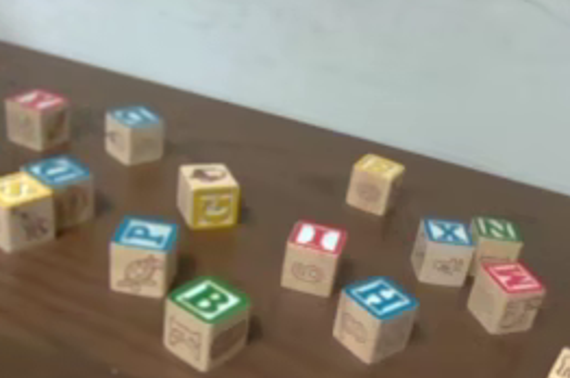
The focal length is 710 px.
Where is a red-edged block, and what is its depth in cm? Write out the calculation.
Position in the image: (316, 242)
Edge pixels: (304, 292), (320, 227)
Span in pixels = √((320 - 304)² + (292 - 227)²) = 67 px
Physical span ≈ 3.9 cm
Depth = focal length · physical span / span in pixels = 710 · 3.9 / 67 = 41.3 cm
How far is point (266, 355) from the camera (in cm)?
35.8
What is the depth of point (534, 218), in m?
0.546
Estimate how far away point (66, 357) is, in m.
0.330
